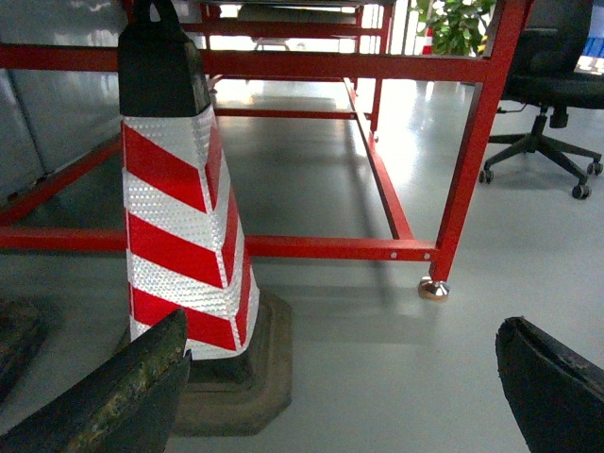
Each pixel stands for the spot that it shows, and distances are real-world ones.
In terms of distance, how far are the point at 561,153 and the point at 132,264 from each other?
179.6 centimetres

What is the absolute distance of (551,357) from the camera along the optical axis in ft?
0.277

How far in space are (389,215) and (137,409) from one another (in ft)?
3.435

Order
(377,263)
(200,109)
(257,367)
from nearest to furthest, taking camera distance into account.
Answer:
(200,109) → (257,367) → (377,263)

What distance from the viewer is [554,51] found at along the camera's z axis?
1594mm

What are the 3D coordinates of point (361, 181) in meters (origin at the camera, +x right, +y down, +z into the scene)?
(0.224, -0.228, 1.620)

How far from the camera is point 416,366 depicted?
0.778 metres

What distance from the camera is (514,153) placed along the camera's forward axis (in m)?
1.669

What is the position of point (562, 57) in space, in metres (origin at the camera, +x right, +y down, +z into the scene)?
(1.080, -0.761, 1.606)

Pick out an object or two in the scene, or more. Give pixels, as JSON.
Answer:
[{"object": "office chair", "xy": [542, 104]}]

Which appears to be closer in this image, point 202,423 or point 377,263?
point 202,423

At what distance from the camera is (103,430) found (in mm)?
62

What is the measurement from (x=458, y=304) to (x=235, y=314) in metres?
0.579

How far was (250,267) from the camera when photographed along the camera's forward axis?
76.0 centimetres

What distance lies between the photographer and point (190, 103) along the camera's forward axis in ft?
1.630

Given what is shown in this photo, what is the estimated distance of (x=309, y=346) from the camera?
0.813 m

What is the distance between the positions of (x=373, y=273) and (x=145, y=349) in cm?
98.8

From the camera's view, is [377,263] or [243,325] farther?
[377,263]
